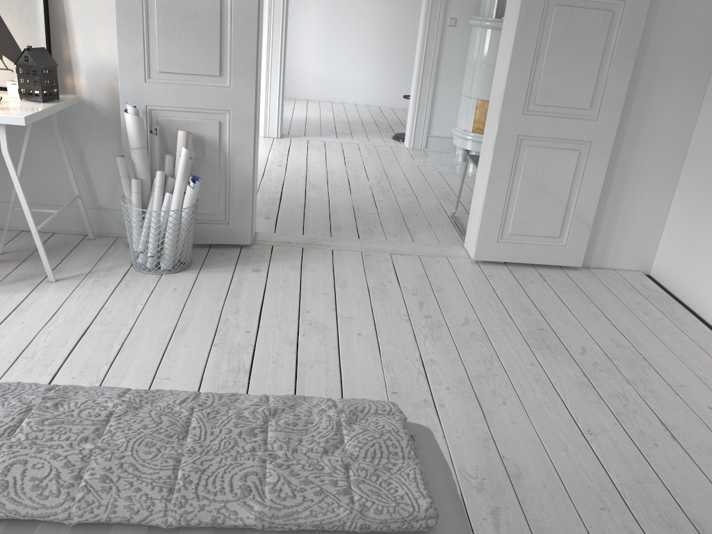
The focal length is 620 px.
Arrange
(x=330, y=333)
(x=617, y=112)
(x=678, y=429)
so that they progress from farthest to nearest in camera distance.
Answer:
(x=617, y=112) > (x=330, y=333) > (x=678, y=429)

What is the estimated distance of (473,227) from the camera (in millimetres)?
3711

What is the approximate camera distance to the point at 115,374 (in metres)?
2.28

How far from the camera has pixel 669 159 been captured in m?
3.54

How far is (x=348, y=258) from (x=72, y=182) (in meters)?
1.54

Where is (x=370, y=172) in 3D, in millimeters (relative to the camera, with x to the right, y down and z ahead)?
(125, -815, 5415)

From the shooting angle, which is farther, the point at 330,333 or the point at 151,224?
the point at 151,224

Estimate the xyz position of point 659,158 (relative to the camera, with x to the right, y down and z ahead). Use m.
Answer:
(1.74, -0.61, 3.53)

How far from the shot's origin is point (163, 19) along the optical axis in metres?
2.97

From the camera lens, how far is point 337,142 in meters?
6.44

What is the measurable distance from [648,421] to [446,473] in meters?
1.46

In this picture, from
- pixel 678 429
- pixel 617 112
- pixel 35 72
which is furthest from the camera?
pixel 617 112

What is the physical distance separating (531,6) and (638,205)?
1341 millimetres

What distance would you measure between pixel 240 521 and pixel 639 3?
321cm

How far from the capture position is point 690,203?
347cm

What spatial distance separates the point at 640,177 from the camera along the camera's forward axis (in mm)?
3568

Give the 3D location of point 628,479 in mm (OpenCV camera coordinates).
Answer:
(891, 702, 2017)

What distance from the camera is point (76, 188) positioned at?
10.9 ft

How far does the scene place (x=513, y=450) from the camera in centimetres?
210

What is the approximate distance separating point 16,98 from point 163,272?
3.51ft

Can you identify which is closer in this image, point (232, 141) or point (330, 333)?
point (330, 333)

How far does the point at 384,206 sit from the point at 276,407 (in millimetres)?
3386

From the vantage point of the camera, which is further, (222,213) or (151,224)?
(222,213)
